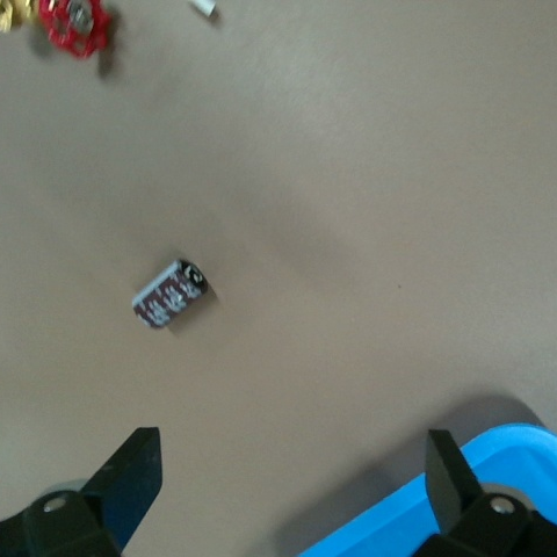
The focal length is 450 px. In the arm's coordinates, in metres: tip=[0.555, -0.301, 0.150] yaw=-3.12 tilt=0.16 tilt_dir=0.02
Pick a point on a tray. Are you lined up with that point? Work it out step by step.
Tray: at (527, 486)
Where the gripper would land: (343, 351)
Error right in the picture ~ 0.125 m
Error up in the picture ~ -0.092 m
Picture right, in the arm's axes = (cos(yaw), sin(yaw)) = (cos(-3.12), sin(-3.12)) = (-1.000, -0.022)
Picture up, in the arm's axes = (-sin(yaw), cos(yaw)) = (0.022, -1.000)
Move = error right * picture right + error up * picture up = 0.125 * (-1.000, -0.022) + (-0.092) * (0.022, -1.000) = (-0.127, 0.089) m
Target = tip + move = (0.555, -0.301) + (-0.127, 0.089) = (0.428, -0.212) m
Distance to move = sqrt((-0.127)**2 + 0.089**2) = 0.155 m
Lined up (within 0.02 m)? 0.155 >= 0.02, so no
